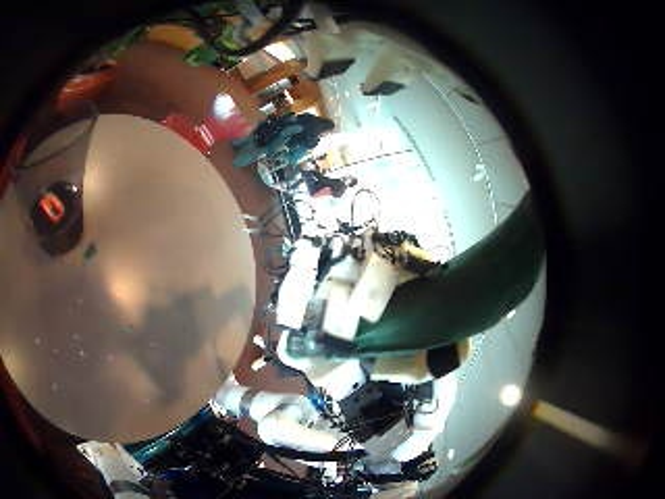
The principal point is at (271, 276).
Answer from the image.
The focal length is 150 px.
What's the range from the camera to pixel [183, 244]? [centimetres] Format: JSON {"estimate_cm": 38.9}
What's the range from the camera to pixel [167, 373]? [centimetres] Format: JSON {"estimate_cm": 28.1}
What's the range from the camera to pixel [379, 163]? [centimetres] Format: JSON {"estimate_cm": 246.3}
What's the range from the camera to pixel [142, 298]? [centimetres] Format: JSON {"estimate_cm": 27.7}
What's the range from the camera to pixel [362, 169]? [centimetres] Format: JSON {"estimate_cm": 273.6}
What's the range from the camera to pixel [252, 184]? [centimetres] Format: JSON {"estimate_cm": 232.4}
